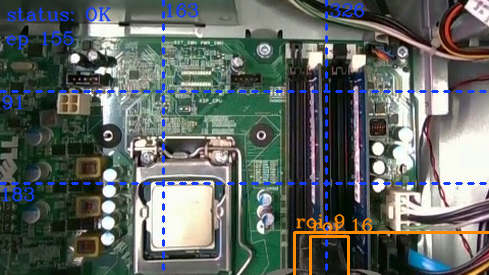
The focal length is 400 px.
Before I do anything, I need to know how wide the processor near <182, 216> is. 3.0 cm.
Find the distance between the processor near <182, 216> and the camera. 19.3 cm.
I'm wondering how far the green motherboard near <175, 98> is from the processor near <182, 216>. 5.8 cm.
